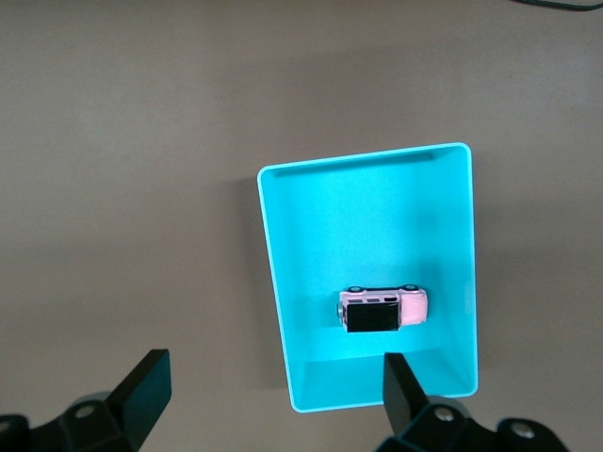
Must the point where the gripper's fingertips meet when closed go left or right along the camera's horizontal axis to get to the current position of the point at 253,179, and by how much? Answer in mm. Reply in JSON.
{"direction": "left", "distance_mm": 59}

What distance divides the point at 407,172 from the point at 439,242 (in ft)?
0.35

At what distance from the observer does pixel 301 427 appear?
590mm

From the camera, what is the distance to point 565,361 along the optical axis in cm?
55.8

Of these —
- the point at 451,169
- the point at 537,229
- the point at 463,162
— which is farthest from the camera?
the point at 537,229

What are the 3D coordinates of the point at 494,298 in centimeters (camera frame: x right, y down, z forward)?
(28.4, 10.5, 54.0)

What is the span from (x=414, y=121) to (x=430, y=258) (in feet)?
0.64

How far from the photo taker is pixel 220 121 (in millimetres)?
496

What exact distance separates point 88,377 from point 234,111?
47.8 cm

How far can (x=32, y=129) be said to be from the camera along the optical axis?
50.2 centimetres

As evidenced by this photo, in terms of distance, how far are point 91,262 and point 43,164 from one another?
0.504 feet

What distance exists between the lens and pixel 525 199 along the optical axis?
0.51 m

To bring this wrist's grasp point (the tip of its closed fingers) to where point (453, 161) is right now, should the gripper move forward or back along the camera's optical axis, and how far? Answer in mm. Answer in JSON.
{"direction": "forward", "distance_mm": 271}

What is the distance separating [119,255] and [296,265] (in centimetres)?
26.3

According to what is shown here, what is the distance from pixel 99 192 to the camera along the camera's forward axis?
518mm

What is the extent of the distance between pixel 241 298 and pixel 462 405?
15.12 inches

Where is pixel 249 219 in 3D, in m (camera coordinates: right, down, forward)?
(-0.078, -0.011, 0.523)

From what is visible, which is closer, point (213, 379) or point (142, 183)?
point (142, 183)

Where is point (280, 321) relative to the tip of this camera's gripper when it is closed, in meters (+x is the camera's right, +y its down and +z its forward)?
(-0.019, 0.059, 0.296)

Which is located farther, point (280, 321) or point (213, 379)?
point (213, 379)

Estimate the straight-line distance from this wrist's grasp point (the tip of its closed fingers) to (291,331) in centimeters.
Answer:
35.9

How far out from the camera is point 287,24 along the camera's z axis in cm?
47.0

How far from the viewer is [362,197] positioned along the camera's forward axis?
20.25 inches

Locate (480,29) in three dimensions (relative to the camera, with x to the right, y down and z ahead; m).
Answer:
(0.230, -0.257, 0.468)

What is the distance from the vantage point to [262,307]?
21.66 inches

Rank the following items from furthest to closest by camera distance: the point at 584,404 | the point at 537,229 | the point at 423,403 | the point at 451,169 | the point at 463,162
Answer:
the point at 584,404
the point at 537,229
the point at 451,169
the point at 463,162
the point at 423,403

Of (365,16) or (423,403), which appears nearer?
(423,403)
